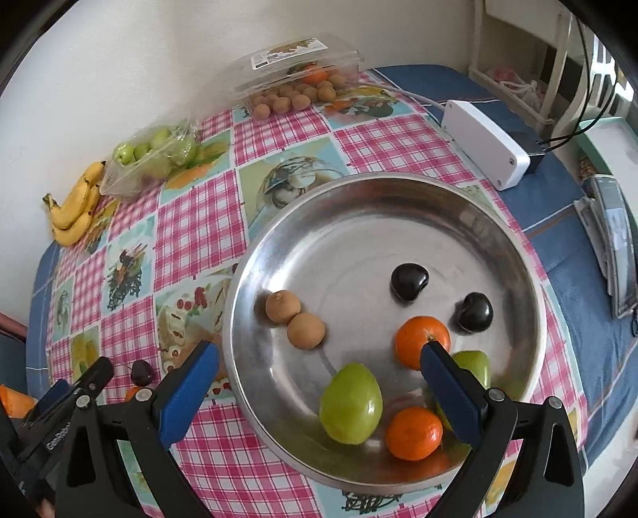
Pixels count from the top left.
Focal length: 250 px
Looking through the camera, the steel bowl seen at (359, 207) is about 20.2 centimetres away.
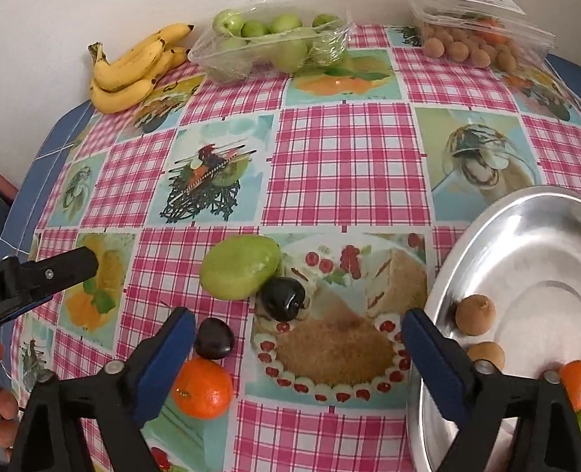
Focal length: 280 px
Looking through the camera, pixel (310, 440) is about 13.8 centimetres away.
